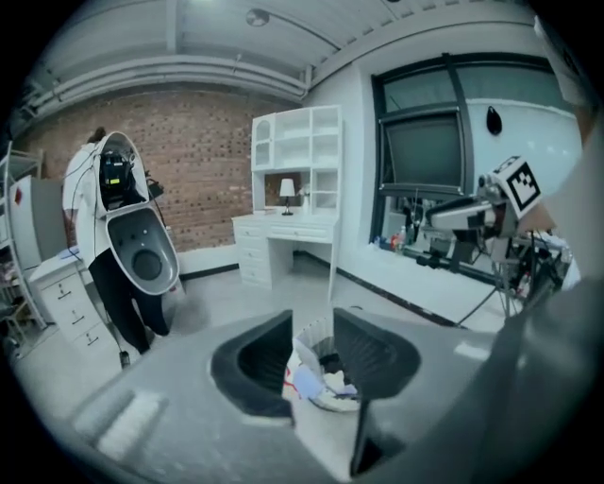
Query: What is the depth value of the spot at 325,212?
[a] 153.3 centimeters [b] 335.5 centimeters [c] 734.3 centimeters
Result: [a]
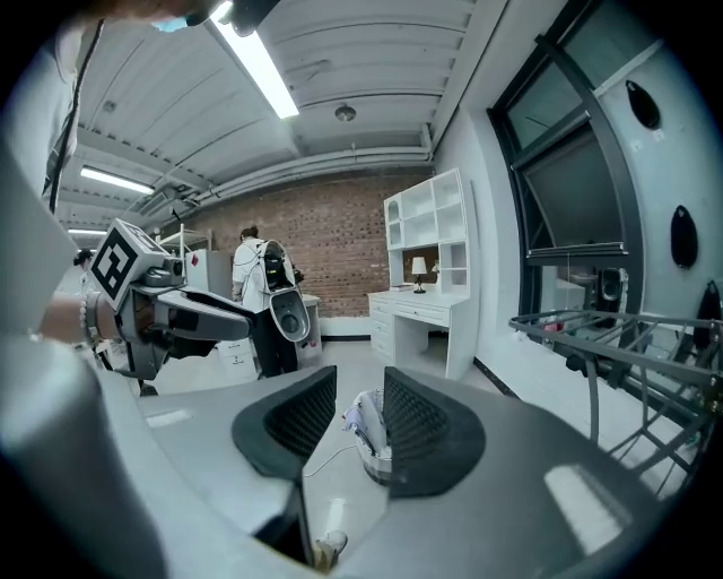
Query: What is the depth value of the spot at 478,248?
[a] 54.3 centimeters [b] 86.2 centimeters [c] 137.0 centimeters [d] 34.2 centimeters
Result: [c]
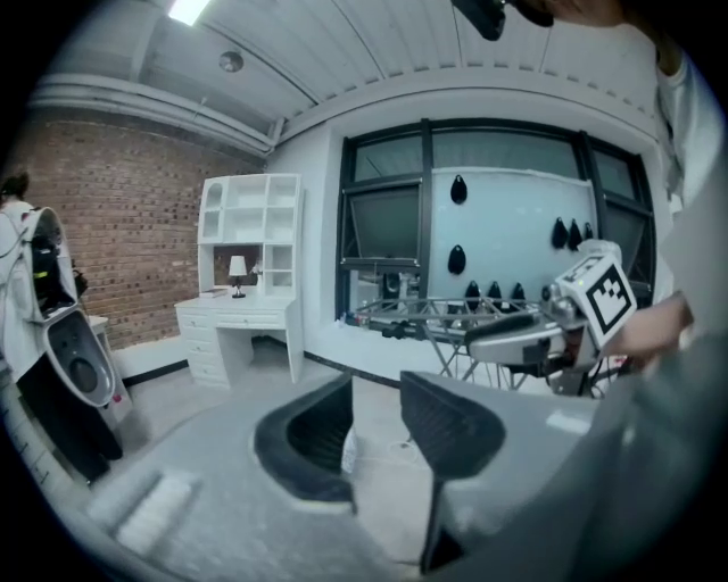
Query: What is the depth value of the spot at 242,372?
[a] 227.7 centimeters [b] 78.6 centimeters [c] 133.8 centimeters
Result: [c]
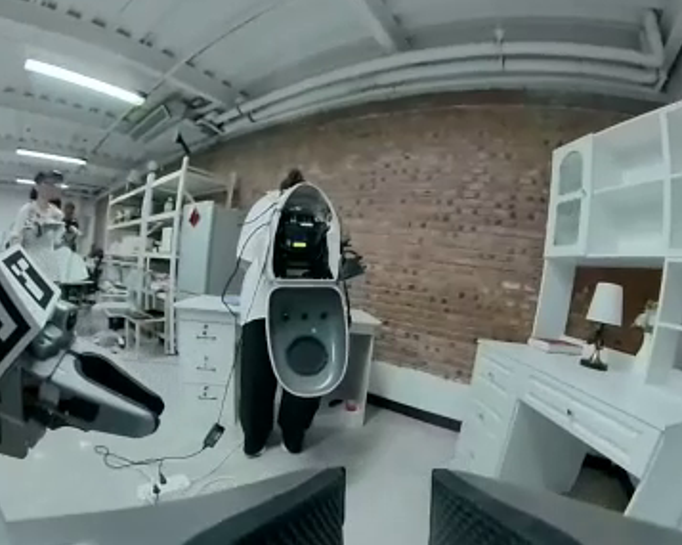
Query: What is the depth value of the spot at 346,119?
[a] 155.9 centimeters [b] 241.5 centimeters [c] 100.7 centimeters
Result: [b]
